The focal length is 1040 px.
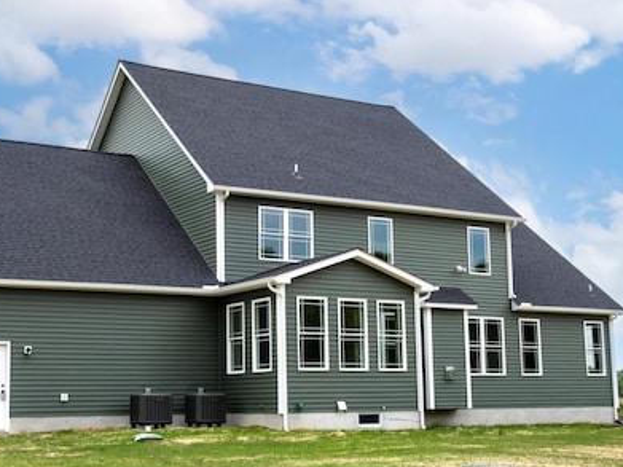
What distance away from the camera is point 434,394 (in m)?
27.1

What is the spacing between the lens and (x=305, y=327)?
23.5 metres

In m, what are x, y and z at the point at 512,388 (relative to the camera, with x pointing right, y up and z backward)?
(5.69, -4.39, -29.83)

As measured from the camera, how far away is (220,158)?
85.8ft

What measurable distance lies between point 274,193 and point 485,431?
25.0 ft

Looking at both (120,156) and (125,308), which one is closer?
(125,308)

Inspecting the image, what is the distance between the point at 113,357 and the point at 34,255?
293cm

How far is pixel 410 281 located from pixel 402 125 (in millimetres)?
10074

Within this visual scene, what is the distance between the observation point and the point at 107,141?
31416mm

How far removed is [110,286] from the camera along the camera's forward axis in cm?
2324

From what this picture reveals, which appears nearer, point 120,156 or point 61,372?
point 61,372

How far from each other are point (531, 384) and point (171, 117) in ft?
42.1

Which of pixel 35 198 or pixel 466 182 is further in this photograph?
pixel 466 182

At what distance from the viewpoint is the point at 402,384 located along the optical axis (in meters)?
25.1

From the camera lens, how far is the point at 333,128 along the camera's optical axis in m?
31.1

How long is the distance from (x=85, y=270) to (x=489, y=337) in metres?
12.2

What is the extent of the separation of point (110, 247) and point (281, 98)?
30.1ft

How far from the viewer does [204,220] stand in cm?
2582

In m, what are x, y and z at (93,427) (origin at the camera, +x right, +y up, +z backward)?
(-4.89, -4.35, -23.04)

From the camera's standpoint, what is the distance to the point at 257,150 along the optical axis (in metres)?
27.4

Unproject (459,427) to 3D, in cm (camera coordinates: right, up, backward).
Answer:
(375, -493, -2653)
